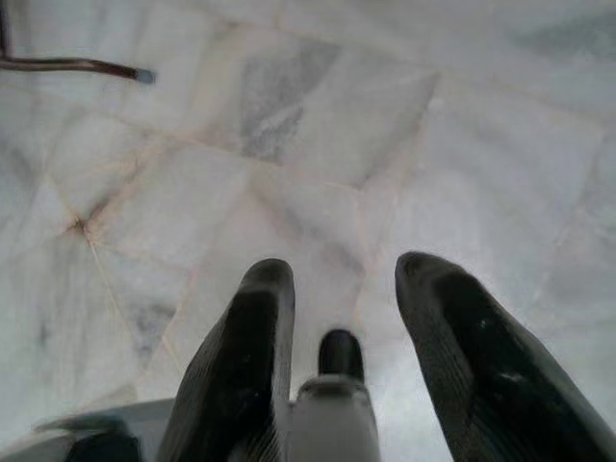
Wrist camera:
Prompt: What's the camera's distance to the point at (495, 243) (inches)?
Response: around 24.5 inches

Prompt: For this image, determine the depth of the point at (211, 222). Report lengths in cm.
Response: around 70.9 centimetres

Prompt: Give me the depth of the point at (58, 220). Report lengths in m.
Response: around 0.774 metres

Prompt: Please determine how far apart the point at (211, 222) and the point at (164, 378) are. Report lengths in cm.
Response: around 28.6 centimetres

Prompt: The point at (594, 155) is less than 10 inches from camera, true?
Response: no

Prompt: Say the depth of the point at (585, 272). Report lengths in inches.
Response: around 23.5 inches

